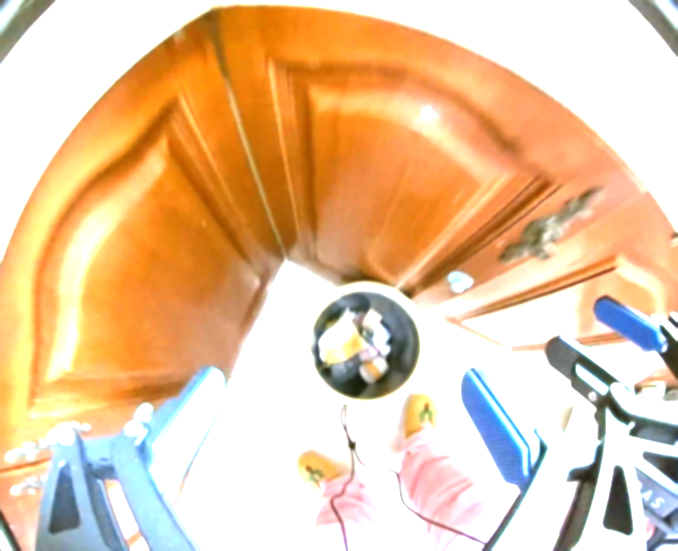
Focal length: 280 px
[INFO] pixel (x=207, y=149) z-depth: 25.1 centimeters
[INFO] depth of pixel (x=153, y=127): 16.4 centimeters
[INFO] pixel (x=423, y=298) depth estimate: 55.0 centimeters
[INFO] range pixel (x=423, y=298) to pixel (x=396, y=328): 11.9 centimeters
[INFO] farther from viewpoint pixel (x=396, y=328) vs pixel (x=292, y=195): pixel (x=396, y=328)
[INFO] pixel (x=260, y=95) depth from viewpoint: 22.7 centimeters
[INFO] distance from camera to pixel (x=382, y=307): 63.2 centimeters
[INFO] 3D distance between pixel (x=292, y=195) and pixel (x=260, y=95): 18.8 centimeters
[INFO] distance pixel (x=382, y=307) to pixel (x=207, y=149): 49.2 centimeters
